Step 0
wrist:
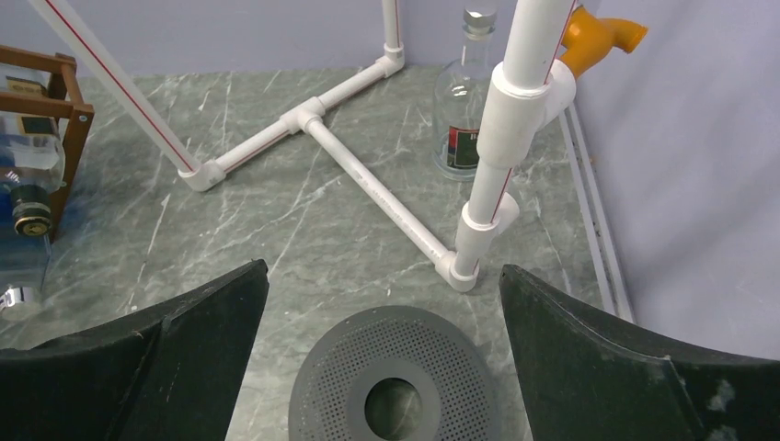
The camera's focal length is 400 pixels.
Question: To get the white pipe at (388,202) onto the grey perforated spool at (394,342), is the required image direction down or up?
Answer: Down

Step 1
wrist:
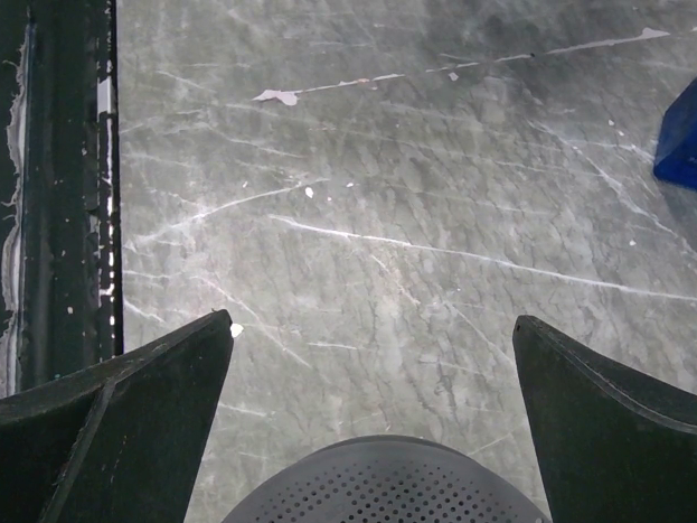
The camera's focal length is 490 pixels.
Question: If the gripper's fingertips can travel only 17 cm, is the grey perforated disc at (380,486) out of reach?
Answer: No

